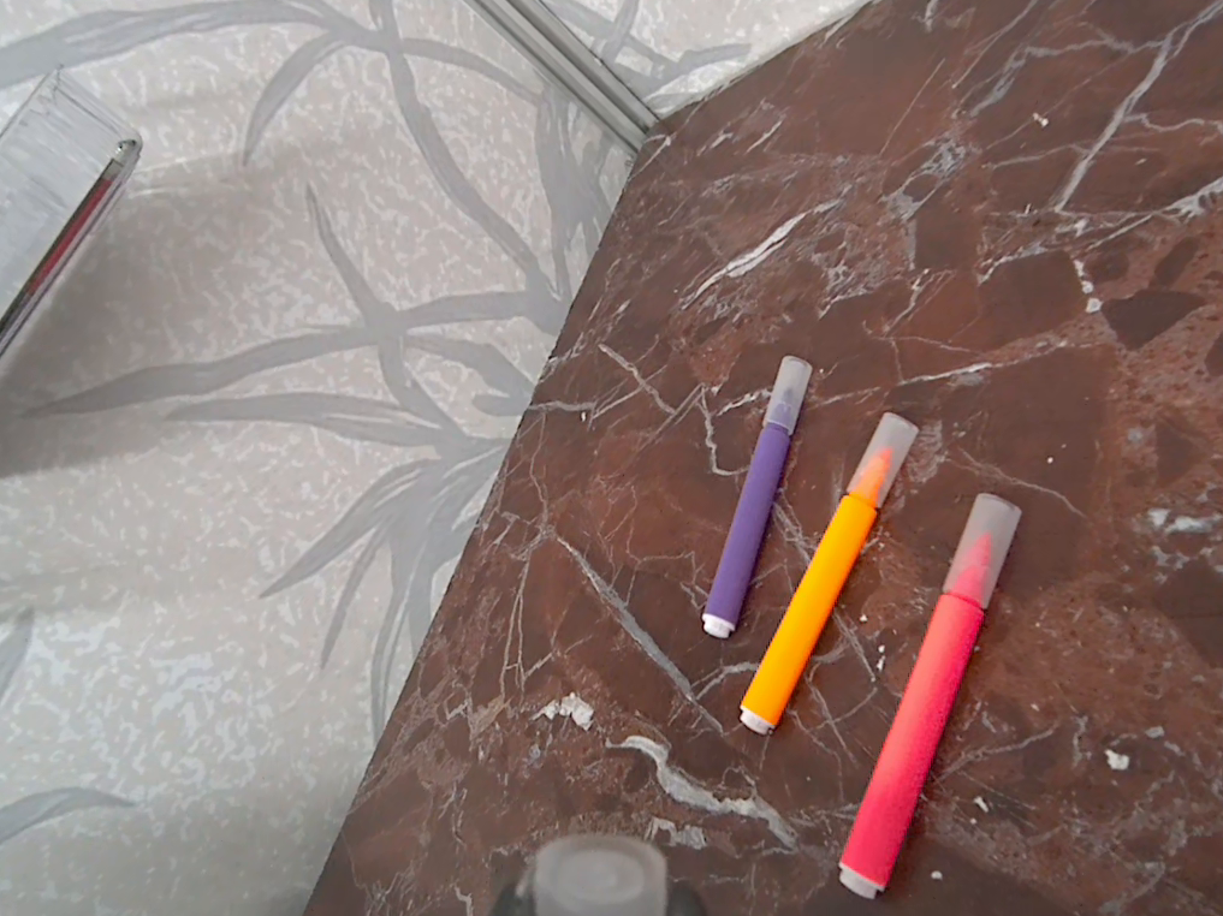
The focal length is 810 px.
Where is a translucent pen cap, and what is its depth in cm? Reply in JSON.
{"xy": [884, 456], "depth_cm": 34.1}
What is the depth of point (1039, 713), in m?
0.257
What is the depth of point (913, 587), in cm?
31.3
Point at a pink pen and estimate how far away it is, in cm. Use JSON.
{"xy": [884, 816], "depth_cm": 26.9}
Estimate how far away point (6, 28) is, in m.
0.542
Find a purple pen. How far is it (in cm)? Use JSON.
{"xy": [740, 555], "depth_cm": 38.0}
